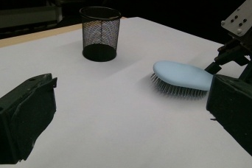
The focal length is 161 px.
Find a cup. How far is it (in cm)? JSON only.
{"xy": [100, 32], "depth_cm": 32.2}
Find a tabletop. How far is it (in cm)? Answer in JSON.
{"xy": [119, 113], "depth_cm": 24.9}
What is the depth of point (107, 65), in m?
0.355
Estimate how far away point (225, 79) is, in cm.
8.2
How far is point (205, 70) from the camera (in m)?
0.341
